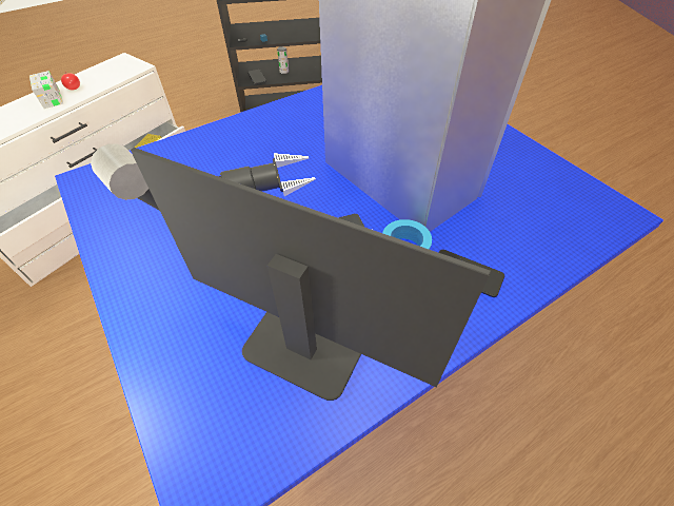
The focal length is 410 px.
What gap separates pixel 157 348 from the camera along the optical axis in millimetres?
820

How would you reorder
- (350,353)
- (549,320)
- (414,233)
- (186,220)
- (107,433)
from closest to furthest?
(186,220)
(350,353)
(414,233)
(107,433)
(549,320)

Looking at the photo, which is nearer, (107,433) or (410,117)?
(410,117)

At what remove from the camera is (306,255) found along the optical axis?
1.899 ft

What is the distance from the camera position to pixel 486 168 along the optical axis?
100.0 cm

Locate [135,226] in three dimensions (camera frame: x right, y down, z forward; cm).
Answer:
(-51.5, -6.9, 103.7)

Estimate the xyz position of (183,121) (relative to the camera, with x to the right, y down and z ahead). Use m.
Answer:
(-0.925, -0.791, 2.449)

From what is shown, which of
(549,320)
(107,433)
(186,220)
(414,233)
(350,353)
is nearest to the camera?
(186,220)

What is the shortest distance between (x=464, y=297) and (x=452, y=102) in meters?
0.408

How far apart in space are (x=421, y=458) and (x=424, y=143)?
0.964m

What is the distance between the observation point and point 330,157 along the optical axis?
1.157 metres

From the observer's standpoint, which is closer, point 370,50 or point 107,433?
point 370,50

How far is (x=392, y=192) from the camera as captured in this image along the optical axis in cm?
100.6

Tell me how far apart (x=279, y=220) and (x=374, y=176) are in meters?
0.535

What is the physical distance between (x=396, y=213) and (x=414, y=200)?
3.62 inches

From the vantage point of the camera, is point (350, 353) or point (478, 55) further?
point (350, 353)

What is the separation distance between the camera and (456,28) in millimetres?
645

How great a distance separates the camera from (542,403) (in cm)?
136.2

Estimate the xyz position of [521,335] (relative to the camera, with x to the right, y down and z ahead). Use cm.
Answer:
(69.3, 31.0, 152.1)

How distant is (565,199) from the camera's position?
1.081 metres

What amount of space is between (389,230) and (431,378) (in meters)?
0.383

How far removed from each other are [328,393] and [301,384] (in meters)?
0.053

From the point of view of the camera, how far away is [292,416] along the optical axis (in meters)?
0.732
